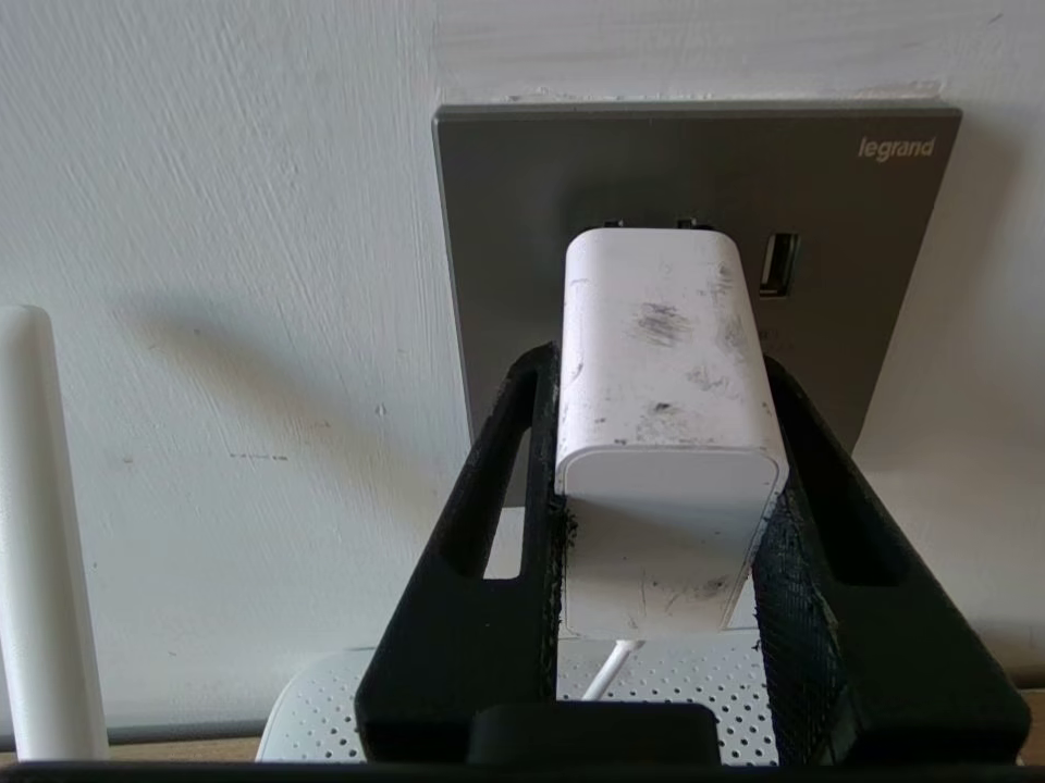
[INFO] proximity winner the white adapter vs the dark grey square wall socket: white adapter
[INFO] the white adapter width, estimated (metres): 0.029
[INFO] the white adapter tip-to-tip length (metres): 0.066
